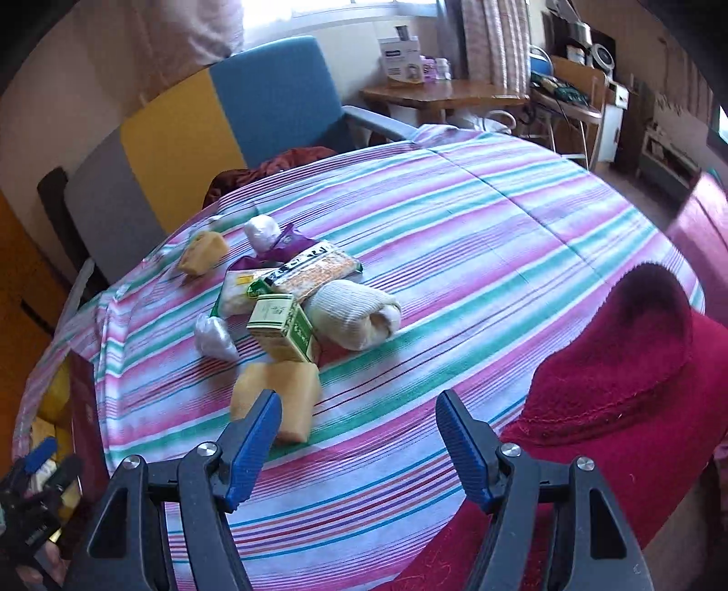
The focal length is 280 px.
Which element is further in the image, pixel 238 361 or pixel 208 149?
pixel 208 149

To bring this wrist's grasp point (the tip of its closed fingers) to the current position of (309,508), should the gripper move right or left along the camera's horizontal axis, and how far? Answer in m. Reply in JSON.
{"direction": "left", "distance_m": 0.036}

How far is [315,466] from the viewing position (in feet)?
0.612

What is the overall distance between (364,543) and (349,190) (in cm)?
43.8

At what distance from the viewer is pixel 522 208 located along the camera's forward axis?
0.312 metres

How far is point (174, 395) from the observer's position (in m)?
0.248

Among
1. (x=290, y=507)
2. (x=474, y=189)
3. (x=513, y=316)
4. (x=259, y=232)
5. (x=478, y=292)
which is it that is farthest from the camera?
(x=474, y=189)

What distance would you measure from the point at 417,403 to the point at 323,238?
0.238 m

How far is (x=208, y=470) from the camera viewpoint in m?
0.064

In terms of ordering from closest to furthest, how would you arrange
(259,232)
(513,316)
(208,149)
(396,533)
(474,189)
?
(396,533)
(513,316)
(259,232)
(474,189)
(208,149)

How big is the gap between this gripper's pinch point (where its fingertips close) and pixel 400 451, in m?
0.084

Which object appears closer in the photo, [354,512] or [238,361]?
[354,512]

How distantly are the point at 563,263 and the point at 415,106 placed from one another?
0.747 m

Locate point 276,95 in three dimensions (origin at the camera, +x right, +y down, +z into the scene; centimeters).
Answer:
(-26.3, -71.9, 66.7)

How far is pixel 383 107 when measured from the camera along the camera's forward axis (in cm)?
97.2

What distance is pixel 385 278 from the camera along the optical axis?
11.24 inches

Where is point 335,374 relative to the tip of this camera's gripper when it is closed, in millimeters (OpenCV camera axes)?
(-20, 12, 102)

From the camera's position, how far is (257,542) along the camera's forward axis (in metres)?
0.152

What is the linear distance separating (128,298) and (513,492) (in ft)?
1.871

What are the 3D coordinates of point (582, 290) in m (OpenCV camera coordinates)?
(0.235, -0.028, 0.222)

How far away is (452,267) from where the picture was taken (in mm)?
277

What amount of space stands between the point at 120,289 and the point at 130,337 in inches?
6.59

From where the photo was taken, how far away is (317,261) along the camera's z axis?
270mm

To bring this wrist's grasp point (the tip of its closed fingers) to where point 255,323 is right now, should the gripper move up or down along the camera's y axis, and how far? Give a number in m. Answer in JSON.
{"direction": "up", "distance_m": 0.032}

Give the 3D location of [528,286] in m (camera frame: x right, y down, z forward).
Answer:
(0.169, -0.030, 0.241)

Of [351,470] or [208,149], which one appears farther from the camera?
[208,149]

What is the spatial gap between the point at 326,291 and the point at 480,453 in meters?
0.188
